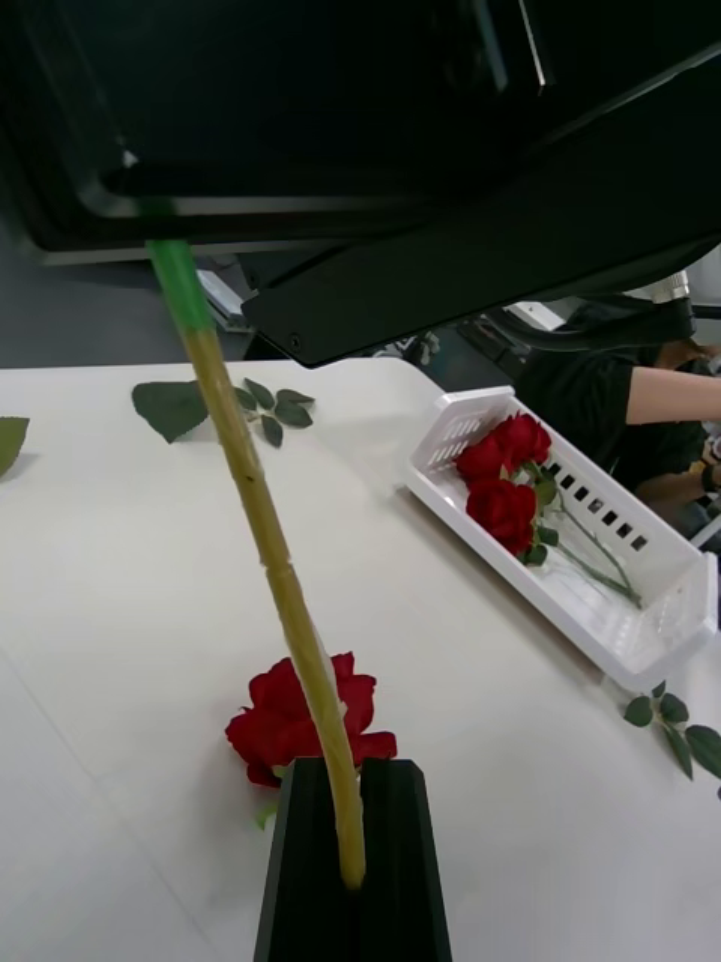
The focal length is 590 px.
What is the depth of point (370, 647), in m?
0.472
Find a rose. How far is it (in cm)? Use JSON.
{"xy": [509, 513], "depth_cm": 66.3}
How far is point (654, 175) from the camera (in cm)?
7.7
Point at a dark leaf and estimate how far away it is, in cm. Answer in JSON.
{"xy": [168, 409], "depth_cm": 55.8}
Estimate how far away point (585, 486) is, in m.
0.835
